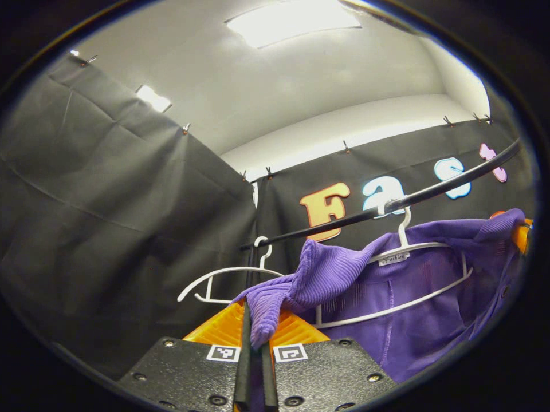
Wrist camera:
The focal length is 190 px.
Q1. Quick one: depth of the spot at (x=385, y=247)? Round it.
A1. It's roughly 19 centimetres from the lens.

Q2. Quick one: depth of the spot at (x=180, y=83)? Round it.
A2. It's roughly 142 centimetres from the lens.

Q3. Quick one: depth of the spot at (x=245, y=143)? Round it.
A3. It's roughly 241 centimetres from the lens.

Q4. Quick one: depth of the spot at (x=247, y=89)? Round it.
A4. It's roughly 163 centimetres from the lens.

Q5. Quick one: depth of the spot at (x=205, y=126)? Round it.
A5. It's roughly 212 centimetres from the lens.

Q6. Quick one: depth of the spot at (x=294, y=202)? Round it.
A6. It's roughly 103 centimetres from the lens.

